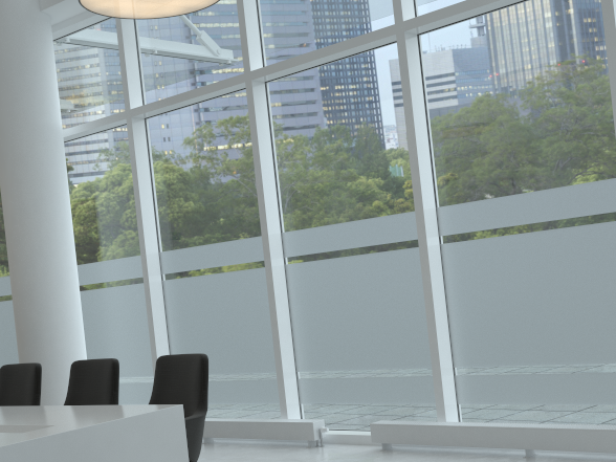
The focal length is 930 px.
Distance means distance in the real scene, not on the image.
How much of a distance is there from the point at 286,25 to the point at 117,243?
9.67ft

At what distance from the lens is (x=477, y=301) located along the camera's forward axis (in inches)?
271

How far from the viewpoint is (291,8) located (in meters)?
7.98

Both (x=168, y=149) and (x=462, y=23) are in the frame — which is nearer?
(x=462, y=23)

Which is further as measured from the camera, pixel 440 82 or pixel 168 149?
pixel 168 149

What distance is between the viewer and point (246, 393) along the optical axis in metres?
8.41

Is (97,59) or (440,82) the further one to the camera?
(97,59)

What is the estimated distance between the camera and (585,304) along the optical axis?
6.32 m

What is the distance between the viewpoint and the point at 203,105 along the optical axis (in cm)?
867

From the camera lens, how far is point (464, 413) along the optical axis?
6963 millimetres

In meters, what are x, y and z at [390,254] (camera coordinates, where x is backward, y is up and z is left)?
(-7.37, -0.18, -0.65)

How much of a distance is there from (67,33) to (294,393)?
4.60 m

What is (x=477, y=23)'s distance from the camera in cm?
683

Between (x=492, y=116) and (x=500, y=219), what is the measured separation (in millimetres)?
738

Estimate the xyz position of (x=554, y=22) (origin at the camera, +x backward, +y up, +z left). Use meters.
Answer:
(-6.44, 1.41, -1.67)

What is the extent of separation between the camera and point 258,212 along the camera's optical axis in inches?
326

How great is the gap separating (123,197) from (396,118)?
11.0ft

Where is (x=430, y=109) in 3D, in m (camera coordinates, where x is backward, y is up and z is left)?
(-7.11, 0.91, -0.92)

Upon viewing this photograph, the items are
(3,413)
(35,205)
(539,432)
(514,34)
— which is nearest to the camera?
(3,413)

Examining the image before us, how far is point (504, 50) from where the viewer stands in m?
6.69

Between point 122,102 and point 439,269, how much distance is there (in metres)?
4.01

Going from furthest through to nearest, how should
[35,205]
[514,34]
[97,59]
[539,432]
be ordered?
[97,59]
[35,205]
[514,34]
[539,432]

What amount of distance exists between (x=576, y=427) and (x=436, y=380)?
1.22 metres
